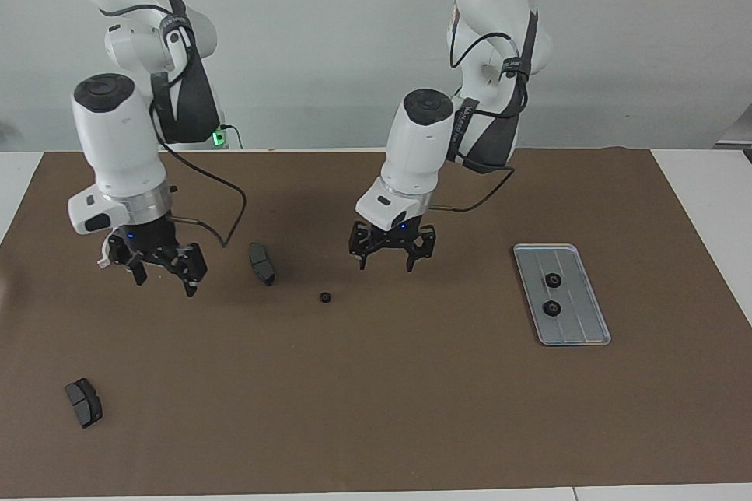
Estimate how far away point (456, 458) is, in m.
0.81
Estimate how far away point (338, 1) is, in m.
1.56
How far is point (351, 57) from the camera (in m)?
1.75
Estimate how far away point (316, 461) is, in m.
0.81
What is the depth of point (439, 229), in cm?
110.4
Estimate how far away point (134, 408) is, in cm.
85.3
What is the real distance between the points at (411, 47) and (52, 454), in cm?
157.8
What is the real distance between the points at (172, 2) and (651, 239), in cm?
109.9
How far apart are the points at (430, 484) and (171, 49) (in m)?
0.79
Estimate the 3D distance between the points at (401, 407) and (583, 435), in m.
0.32
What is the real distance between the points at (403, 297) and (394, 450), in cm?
30.4
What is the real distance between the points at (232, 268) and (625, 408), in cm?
80.7
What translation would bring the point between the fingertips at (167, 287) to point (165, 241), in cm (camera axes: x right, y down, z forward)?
3.2, -7.5, -10.0
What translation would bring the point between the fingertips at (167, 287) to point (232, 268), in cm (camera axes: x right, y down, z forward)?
5.3, -1.9, 24.4
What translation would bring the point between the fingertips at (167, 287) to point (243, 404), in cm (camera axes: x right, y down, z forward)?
11.0, 21.9, 7.5
